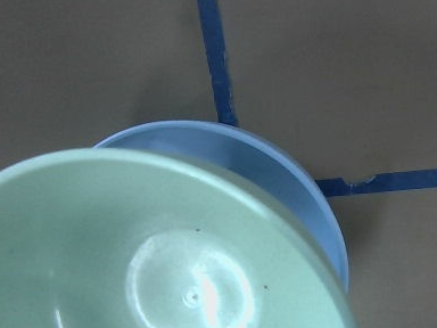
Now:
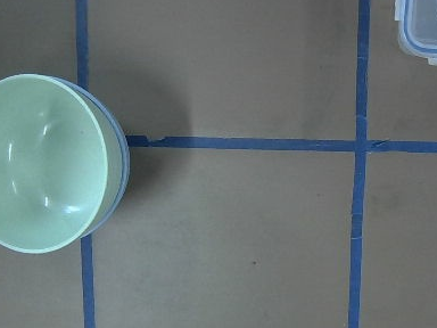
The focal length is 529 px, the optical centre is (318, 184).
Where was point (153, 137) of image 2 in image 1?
[355, 178]
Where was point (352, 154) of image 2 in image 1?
out of view
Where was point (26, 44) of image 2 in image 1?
[118, 51]
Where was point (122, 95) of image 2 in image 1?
[294, 114]
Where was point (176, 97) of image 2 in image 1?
[391, 106]
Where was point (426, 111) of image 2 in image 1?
out of view
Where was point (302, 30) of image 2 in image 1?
out of view
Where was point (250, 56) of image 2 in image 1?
out of view
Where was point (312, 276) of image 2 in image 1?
out of view
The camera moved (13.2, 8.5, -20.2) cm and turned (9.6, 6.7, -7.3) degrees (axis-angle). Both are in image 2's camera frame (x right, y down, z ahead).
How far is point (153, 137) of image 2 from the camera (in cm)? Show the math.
In image 1: (355, 178)
Lens distortion: small
Corrected for the turn = (355, 178) rotated by (-9.6, -6.7, 7.3) degrees = (288, 268)
Disparity in x = 288 - 153 = 135 px
Pixels from centre = 288 - 318 = -30 px
Depth = (focal length * move right - pixels from centre * move ahead) / disparity = (529 * 13.2 - (-30) * (-20.2)) / 135 = (6982.8 - 606) / 135 = 6376.8 / 135 = 47.2 cm
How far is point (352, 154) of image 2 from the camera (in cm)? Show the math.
In image 1: out of view, so can't triangulate
Estimated depth ~ 47.2 cm
